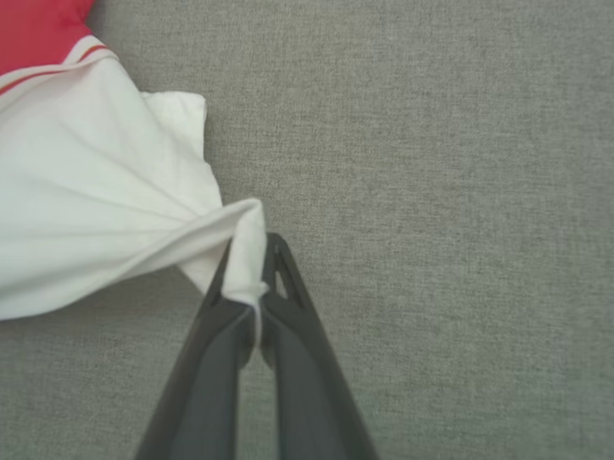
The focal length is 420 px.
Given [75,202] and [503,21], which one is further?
[503,21]

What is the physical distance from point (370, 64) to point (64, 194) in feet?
0.448

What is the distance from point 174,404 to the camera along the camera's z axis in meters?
0.060

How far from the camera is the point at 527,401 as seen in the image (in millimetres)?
157

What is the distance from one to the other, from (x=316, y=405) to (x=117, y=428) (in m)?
0.130

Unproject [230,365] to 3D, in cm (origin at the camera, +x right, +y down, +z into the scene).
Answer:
(-1.3, 2.2, 6.9)

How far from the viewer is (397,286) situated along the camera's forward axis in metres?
0.164

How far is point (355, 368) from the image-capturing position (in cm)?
15.9

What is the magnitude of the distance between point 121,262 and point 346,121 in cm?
10.9

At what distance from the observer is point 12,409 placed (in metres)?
0.159

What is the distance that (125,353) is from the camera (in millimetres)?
162

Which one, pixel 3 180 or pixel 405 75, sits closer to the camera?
pixel 3 180

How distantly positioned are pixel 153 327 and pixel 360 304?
82mm

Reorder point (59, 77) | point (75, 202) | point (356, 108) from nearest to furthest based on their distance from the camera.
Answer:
point (75, 202) → point (59, 77) → point (356, 108)

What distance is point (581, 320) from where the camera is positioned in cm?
16.2

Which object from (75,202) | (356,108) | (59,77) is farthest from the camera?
(356,108)

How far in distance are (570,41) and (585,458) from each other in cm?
16.2

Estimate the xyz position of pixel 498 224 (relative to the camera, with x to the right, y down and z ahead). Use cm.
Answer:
(7.1, -0.2, 16.8)

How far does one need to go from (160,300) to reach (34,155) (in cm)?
7.3

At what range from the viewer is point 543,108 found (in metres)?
0.180

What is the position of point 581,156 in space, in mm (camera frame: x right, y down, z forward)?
(105, -29, 175)

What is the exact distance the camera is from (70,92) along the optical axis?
0.145 m

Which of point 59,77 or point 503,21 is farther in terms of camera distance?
point 503,21
